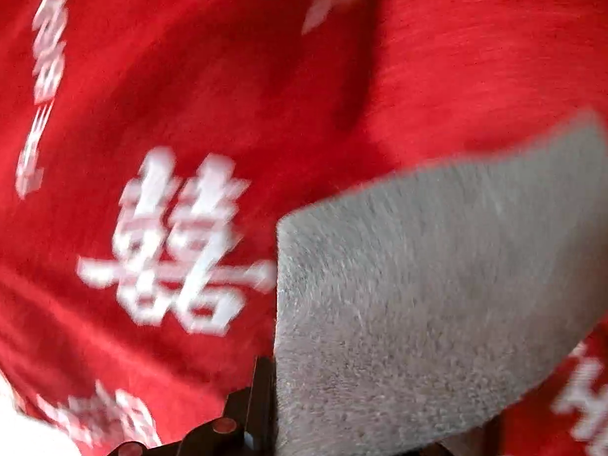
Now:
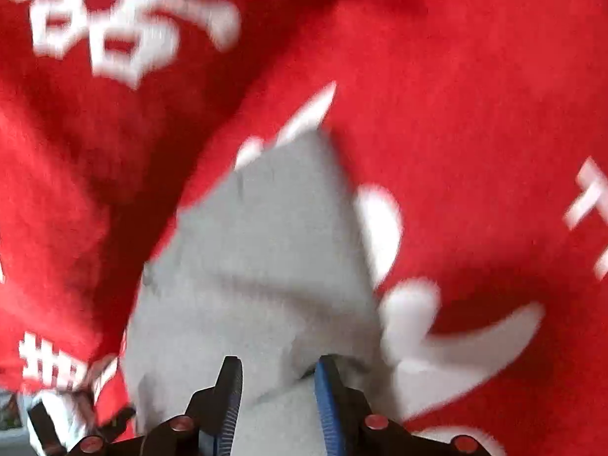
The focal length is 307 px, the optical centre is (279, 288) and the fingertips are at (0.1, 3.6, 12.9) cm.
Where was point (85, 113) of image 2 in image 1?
[199, 356]
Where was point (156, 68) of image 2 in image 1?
[233, 317]
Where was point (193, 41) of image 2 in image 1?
[252, 294]
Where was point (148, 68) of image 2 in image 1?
[228, 319]
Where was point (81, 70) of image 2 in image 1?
[177, 330]
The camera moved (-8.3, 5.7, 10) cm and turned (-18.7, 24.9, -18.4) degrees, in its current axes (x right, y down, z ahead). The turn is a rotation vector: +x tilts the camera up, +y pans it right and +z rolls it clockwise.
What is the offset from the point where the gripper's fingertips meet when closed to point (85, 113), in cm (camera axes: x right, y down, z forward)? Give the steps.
Same point in image 1: (199, 356)
Lens distortion: too large to triangulate
Depth by eye ≈ 17.6 cm
Right of the camera ≈ -15.4 cm
Down from the camera ≈ -13.8 cm
Offset = (right, down, depth) − fingertips = (-15.4, -13.8, 17.6) − (0.1, 3.6, 12.9) = (-15.5, -17.4, 4.7) cm
Would closing now pinch that exact spot? no
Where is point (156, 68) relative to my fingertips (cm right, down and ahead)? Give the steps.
Same point in image 1: (233, 317)
Lens distortion: too large to triangulate
Depth by eye ≈ 16.4 cm
Right of the camera ≈ -8.8 cm
Down from the camera ≈ -15.7 cm
Offset = (right, down, depth) − fingertips = (-8.8, -15.7, 16.4) − (0.1, 3.6, 12.9) = (-8.9, -19.3, 3.5) cm
Would closing now pinch that exact spot? no
